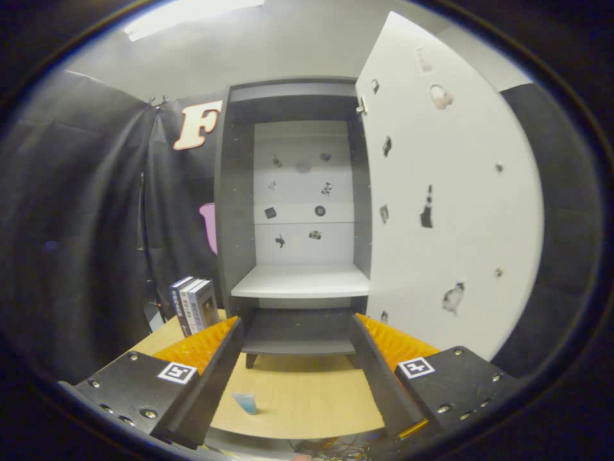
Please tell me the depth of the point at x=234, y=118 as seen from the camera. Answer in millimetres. I'd estimate 475 mm.
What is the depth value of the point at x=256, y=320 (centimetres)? Roughly 62.4 cm from the viewpoint.
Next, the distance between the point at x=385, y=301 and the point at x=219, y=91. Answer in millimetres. About 1252 mm.
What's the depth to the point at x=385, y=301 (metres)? I'd say 0.365 m.
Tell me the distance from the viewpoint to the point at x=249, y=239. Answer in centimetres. 65.0 cm, roughly.
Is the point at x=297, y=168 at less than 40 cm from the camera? No.
